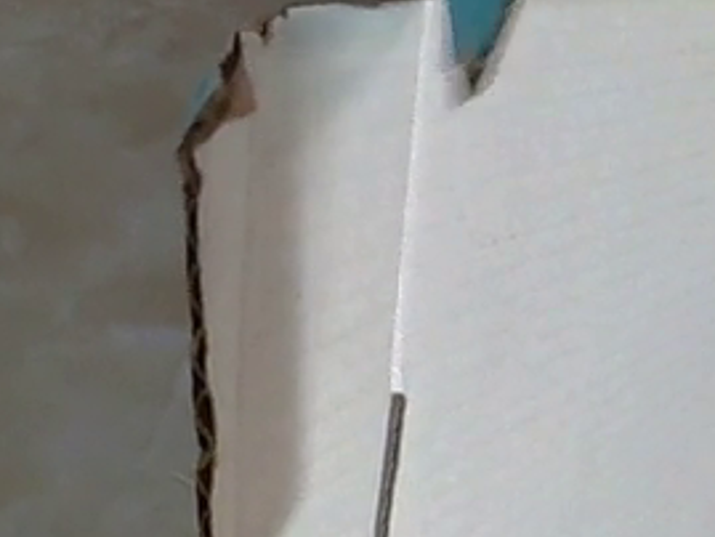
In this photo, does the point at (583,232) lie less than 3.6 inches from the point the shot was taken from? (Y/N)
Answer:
N
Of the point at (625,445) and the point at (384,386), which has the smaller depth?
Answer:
It looks like the point at (384,386) is nearer.
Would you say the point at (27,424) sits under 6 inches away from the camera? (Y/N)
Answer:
N
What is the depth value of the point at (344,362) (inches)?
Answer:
Estimated at 4.3 inches.
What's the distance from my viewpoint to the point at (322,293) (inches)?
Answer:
Maybe 4.0 inches.
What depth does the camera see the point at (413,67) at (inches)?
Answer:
I'd say 4.3 inches.
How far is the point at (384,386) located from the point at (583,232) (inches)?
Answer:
1.9 inches or so.
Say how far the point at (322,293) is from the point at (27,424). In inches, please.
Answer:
Best guess: 8.2 inches.
